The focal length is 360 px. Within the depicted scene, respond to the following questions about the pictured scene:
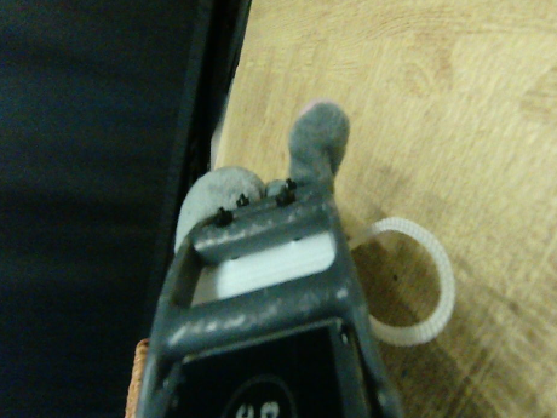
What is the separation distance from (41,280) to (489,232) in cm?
55.0

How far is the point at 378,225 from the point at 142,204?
0.42 metres

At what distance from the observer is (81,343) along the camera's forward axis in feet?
1.75

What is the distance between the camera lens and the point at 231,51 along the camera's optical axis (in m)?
0.46

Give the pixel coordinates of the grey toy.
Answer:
(320, 138)

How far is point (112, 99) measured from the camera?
0.44 m

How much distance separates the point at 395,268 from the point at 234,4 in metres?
0.43

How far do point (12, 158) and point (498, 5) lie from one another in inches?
19.95

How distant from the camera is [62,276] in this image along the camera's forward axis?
49.3 cm

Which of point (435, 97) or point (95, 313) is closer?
point (435, 97)

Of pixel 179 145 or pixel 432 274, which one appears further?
pixel 179 145

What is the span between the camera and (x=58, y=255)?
0.48 m

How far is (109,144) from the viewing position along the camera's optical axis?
0.46m

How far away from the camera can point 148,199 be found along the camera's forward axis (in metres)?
0.50

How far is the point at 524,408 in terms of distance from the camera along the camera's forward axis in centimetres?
8.3

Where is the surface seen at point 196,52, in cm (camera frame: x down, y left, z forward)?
(-20.1, 10.3, 44.8)

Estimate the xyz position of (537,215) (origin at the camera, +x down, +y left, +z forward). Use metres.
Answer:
(0.001, -0.063, 0.085)

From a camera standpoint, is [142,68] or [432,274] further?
[142,68]
